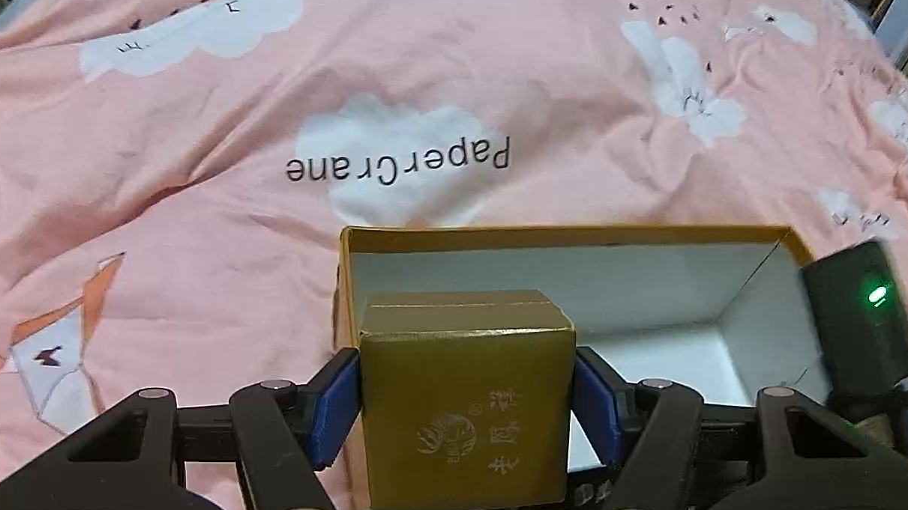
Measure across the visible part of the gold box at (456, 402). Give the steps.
Physical span: about 5.2 cm
Endpoints: (363, 404), (569, 400)
Span in the image = sqrt((569 - 363)^2 + (404 - 400)^2) = 206 px
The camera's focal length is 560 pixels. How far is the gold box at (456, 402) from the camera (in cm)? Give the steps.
Distance from the camera = focal length * physical span / span in the image = 560 * 5.2 / 206 = 14.1 cm
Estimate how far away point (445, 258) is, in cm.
28.1
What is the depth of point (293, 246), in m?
0.363
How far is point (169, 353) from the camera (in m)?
0.278
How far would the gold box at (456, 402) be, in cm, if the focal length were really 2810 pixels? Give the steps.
Distance from the camera = focal length * physical span / span in the image = 2810 * 5.2 / 206 = 70.9 cm
